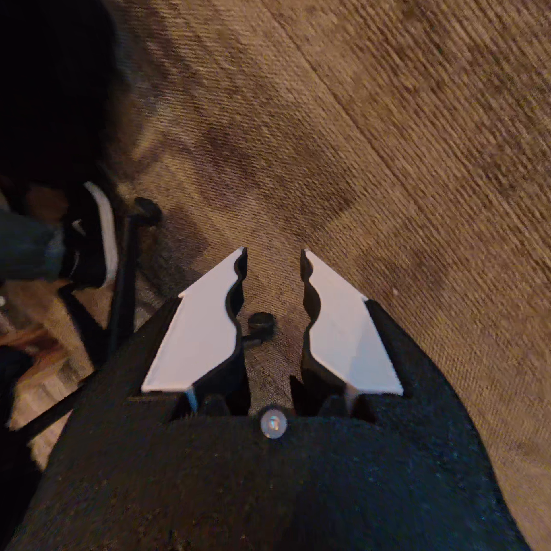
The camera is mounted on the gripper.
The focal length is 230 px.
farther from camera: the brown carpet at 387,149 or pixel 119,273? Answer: pixel 119,273
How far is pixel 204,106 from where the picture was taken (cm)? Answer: 46.7
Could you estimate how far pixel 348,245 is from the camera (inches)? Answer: 15.7
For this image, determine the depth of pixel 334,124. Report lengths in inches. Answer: 16.1
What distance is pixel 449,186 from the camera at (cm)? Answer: 32.6
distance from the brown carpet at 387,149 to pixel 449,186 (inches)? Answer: 4.0
